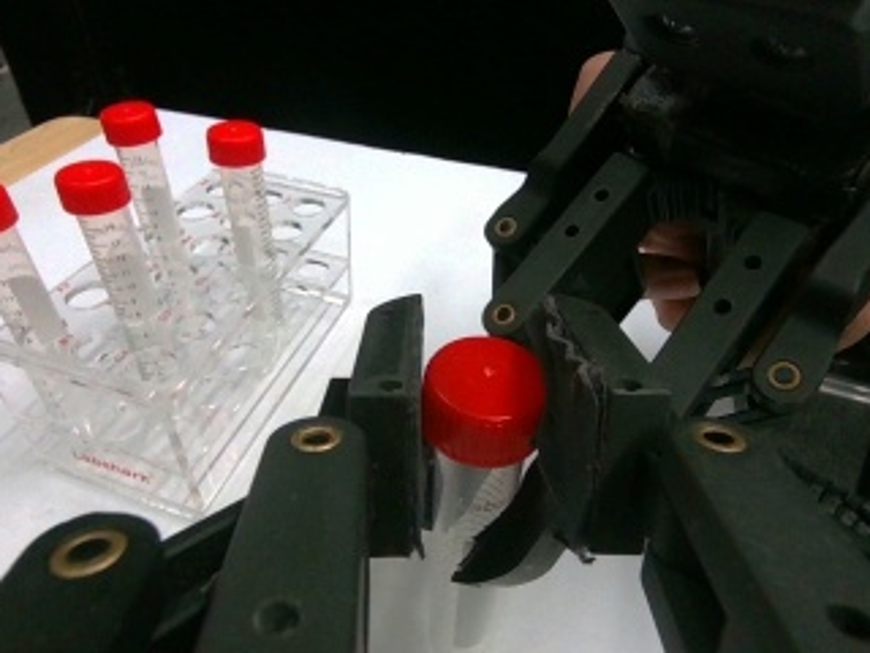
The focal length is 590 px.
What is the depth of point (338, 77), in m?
1.037
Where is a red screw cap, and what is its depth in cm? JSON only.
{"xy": [88, 183], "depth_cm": 18.6}
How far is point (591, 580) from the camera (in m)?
0.226
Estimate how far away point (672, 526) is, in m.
0.069
